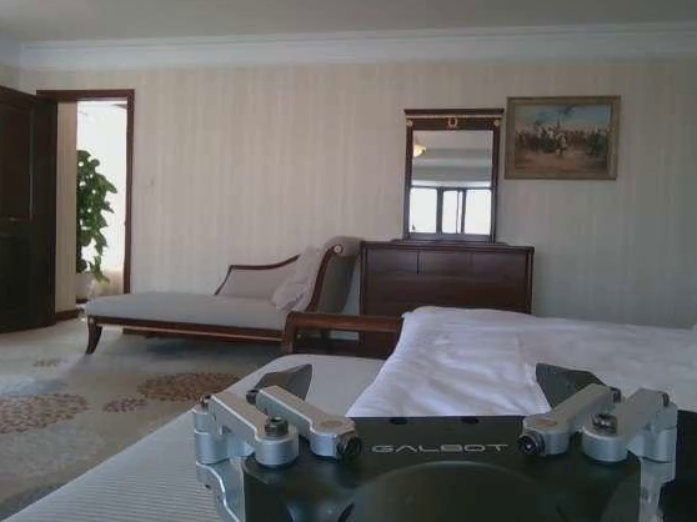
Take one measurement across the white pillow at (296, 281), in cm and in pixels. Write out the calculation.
True size ~ 51.9 cm
Edge pixels: (278, 309), (318, 251)
Size in the image = sqrt((318 - 278)**2 + (309 - 251)**2) = 70 px
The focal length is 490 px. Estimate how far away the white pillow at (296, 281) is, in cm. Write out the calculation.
Distance from the camera = focal length * true size / size in the image = 490 * 51.9 / 70 = 363.3 cm
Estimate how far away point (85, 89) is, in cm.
413.9
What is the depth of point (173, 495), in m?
0.797
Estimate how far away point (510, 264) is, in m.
3.193
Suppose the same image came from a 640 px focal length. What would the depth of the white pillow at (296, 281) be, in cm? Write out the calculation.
Distance from the camera = focal length * true size / size in the image = 640 * 51.9 / 70 = 474.5 cm
